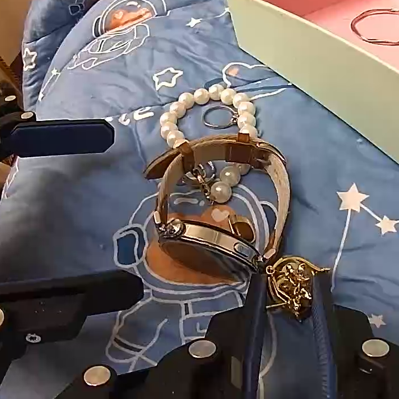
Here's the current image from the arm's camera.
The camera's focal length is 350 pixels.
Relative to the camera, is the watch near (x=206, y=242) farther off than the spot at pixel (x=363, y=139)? nope
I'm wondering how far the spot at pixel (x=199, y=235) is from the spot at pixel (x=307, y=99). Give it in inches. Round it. That's roughly 4 inches.
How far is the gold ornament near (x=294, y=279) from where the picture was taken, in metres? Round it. Its depth is about 0.12 metres.
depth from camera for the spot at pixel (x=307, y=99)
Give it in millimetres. Roughly 179 millimetres from the viewpoint.
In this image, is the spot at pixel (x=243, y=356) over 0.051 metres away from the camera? yep
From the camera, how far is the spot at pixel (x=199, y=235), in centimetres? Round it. It's roughly 13 centimetres from the lens.
